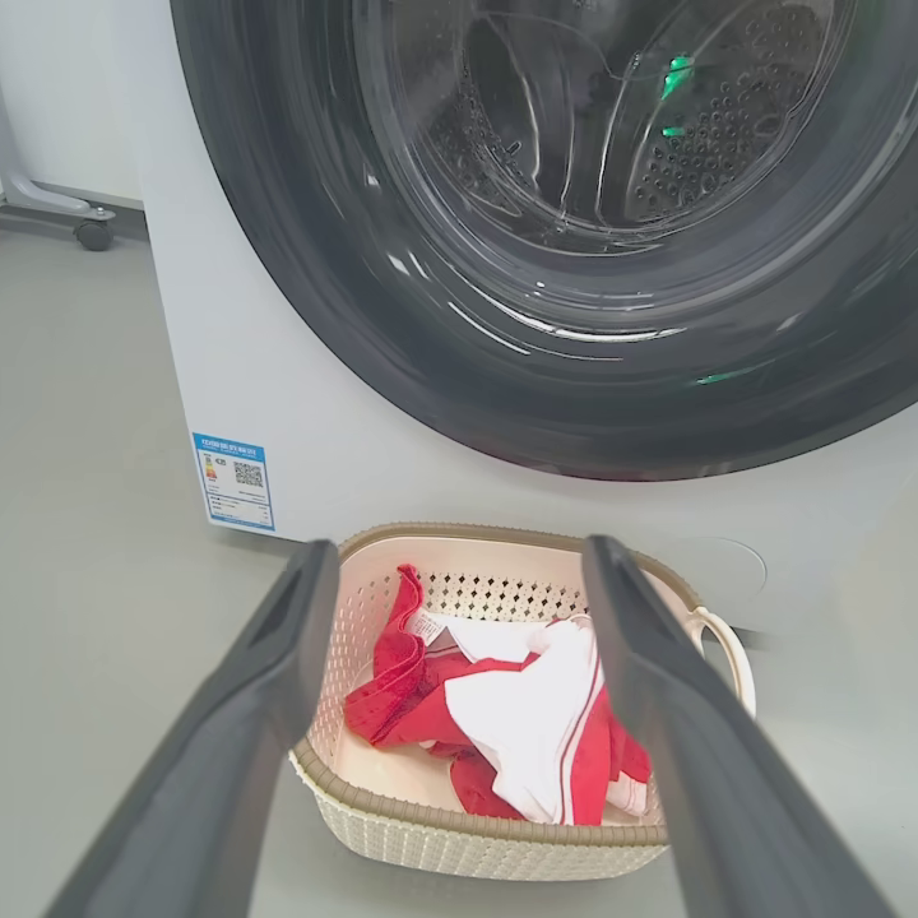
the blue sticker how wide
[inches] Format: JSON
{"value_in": 2.2}
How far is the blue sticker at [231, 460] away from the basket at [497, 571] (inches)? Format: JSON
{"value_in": 8.9}
